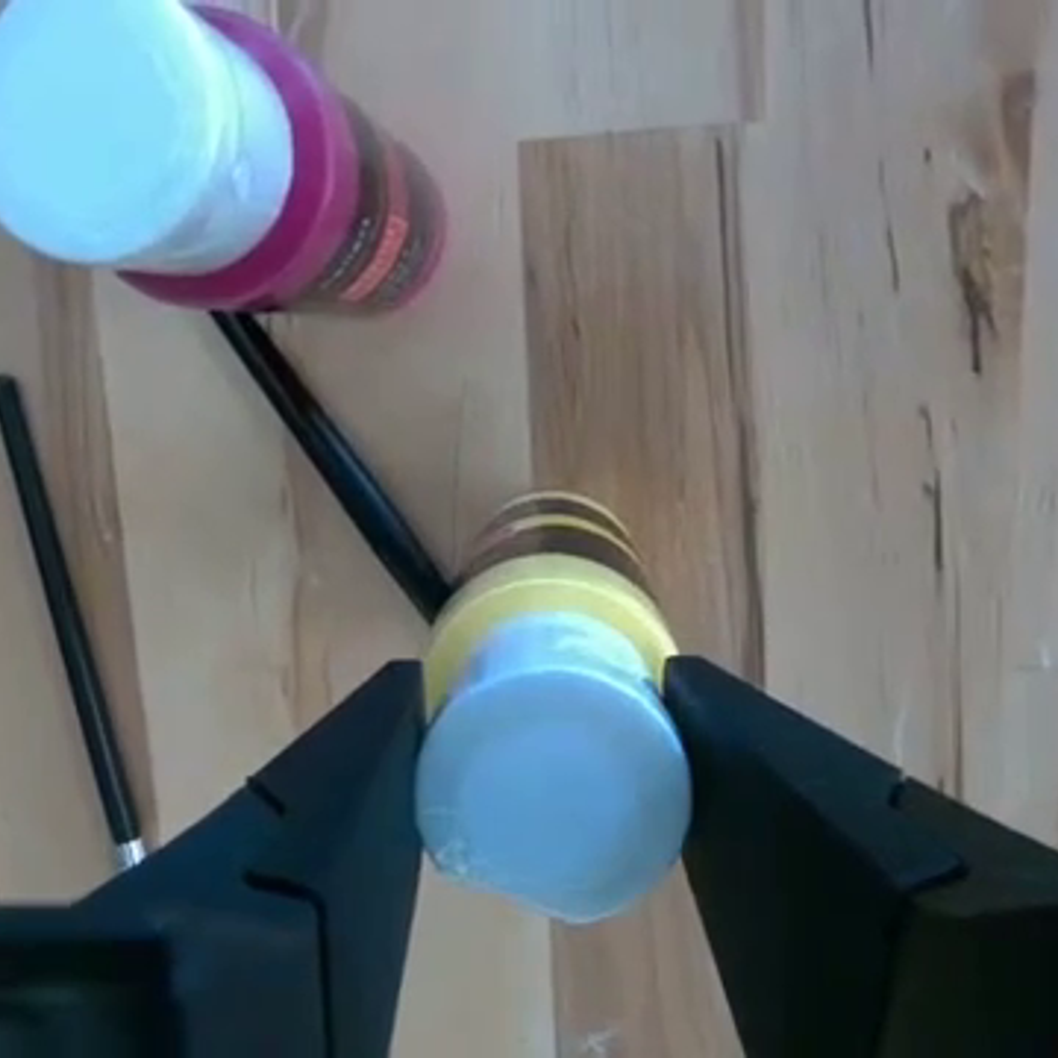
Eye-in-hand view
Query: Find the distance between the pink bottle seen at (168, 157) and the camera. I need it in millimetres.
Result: 87
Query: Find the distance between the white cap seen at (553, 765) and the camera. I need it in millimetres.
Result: 90
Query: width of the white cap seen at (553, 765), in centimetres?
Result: 2.5
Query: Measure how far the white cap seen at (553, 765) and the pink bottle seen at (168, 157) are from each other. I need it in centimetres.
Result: 6.7
